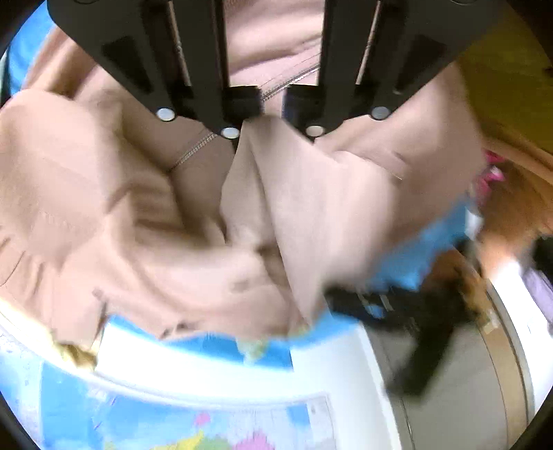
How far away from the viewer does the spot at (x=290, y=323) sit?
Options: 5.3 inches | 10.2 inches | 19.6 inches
10.2 inches
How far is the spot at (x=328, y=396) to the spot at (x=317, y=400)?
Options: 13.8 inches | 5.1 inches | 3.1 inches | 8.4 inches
3.1 inches
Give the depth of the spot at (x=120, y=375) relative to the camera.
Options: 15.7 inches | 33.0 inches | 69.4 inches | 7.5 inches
7.5 inches
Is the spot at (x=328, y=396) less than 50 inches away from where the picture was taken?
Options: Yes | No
Yes
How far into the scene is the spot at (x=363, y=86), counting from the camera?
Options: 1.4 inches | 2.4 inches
2.4 inches
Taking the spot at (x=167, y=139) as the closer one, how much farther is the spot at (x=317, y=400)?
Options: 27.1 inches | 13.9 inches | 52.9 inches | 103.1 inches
13.9 inches
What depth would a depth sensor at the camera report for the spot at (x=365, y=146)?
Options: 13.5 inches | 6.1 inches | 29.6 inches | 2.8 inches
6.1 inches
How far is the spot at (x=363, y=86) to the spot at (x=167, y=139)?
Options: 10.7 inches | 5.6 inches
5.6 inches
